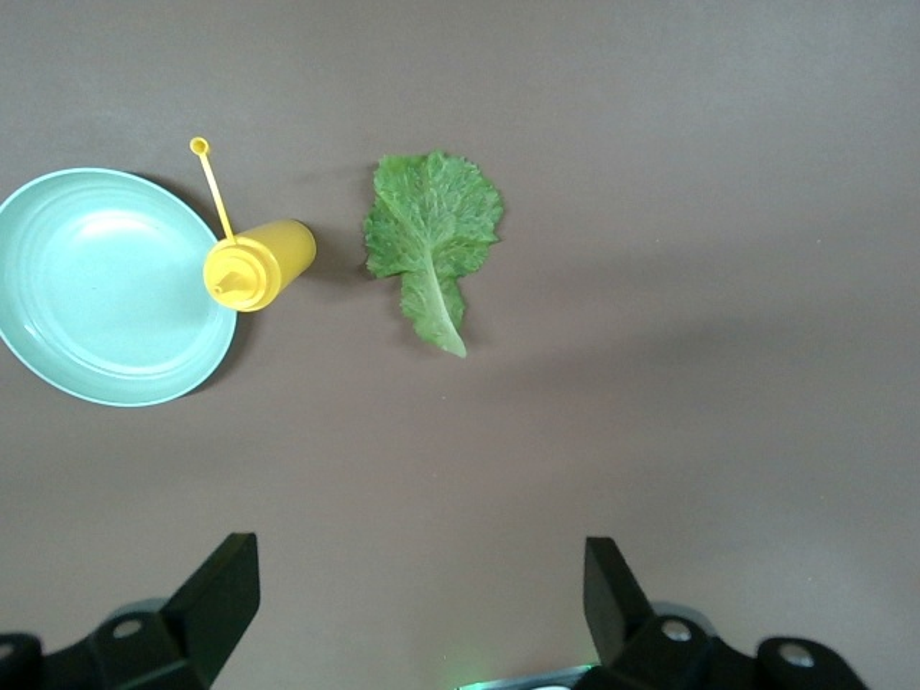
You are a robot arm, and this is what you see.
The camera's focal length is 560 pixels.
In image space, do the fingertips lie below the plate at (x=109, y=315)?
Yes.
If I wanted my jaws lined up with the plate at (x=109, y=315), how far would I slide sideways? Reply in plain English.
Probably 292 millimeters left.
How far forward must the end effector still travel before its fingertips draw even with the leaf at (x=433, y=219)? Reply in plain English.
About 319 millimeters, forward only.
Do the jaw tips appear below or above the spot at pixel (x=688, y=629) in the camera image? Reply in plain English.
The jaw tips appear above the spot at pixel (x=688, y=629) in the camera image.
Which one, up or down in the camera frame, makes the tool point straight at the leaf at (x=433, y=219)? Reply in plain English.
Up from the camera's view.
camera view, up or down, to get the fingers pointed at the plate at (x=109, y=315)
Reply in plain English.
Camera frame says up.
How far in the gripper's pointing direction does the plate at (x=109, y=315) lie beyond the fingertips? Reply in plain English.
Close to 324 millimeters.
